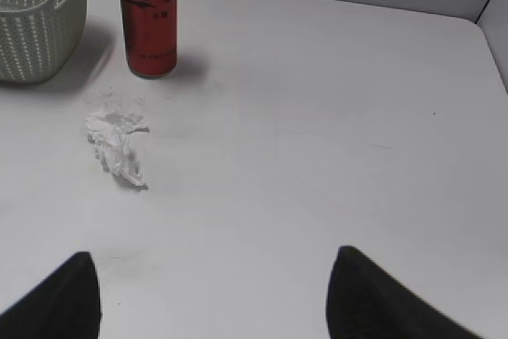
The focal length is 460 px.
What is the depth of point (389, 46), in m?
0.555
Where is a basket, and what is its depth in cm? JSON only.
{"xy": [12, 33], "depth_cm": 40.0}
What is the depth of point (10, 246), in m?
0.353
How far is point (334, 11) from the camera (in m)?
0.593
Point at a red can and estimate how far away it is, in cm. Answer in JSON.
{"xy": [149, 7], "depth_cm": 42.4}
